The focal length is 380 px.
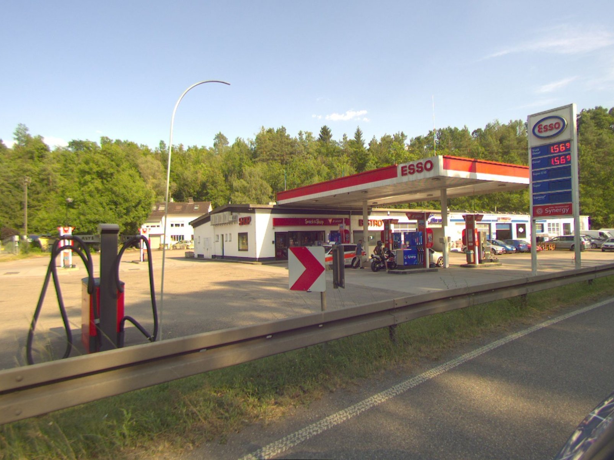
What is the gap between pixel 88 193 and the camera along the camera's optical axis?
56.1 metres

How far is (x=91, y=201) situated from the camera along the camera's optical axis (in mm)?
55450

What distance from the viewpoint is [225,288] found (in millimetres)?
14821

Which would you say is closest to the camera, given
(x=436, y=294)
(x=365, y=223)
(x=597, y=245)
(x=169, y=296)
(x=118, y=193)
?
(x=436, y=294)

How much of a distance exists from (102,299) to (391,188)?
56.1 ft

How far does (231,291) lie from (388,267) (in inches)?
426

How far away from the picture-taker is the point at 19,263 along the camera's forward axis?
37.5 meters

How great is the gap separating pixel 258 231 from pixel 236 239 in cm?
401

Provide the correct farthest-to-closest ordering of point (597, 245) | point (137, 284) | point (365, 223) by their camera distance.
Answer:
point (597, 245) > point (365, 223) > point (137, 284)

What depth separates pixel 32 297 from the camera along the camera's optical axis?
13167mm

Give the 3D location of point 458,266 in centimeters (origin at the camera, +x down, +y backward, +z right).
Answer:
(214, -2357, 922)

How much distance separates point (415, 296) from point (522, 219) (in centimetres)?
4494

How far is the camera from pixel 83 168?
5595 cm

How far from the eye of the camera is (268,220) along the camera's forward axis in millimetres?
29425

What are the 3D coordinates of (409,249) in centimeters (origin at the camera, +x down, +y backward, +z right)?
(103, -2057, 546)

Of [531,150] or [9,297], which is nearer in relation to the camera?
[9,297]

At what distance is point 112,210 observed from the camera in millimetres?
58039

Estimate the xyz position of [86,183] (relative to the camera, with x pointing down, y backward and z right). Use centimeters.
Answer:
(-677, -5661, -3346)

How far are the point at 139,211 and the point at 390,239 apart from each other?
5124 cm

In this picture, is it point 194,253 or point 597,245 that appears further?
point 597,245

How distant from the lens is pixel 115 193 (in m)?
57.3

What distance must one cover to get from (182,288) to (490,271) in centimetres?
1563

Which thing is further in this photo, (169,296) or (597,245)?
(597,245)
